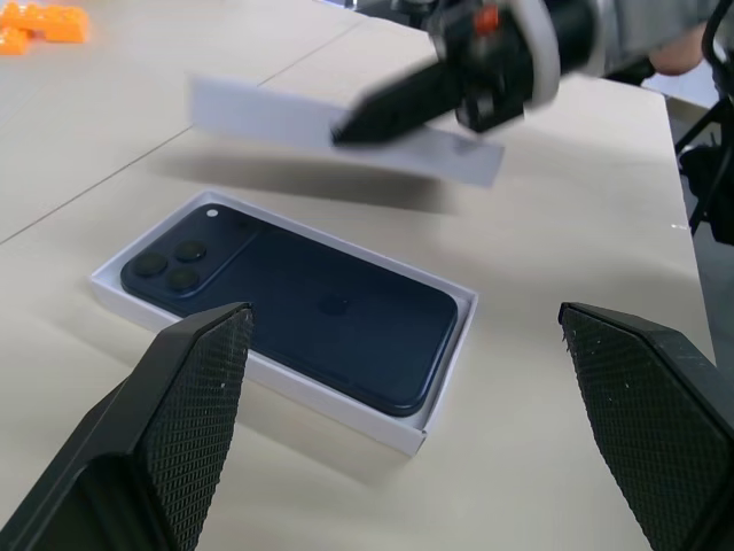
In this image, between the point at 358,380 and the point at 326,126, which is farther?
the point at 326,126

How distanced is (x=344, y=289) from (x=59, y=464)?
17.9 centimetres

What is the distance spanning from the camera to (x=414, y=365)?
20.3cm

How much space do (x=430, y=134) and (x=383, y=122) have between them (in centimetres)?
3.5

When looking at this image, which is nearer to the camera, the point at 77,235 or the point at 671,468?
the point at 671,468

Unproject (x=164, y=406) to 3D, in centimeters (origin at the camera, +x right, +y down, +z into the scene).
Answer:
(-2.8, 1.8, 6.3)

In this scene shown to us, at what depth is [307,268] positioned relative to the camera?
0.239m

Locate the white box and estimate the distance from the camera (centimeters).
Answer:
(447, 379), 19.4 centimeters

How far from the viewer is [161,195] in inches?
11.08

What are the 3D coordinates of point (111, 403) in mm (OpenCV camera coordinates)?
(-36, 18, 63)

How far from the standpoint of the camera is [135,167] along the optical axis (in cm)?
29.9

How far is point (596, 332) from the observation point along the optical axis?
0.087m

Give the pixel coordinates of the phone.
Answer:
[297, 317]

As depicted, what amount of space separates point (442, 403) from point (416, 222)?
13.0 centimetres

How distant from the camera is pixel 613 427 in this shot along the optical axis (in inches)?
3.21

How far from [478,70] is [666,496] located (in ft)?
0.659

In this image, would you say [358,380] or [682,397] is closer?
[682,397]

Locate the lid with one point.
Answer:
(274, 116)

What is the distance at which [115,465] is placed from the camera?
56 millimetres

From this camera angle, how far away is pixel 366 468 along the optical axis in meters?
0.178
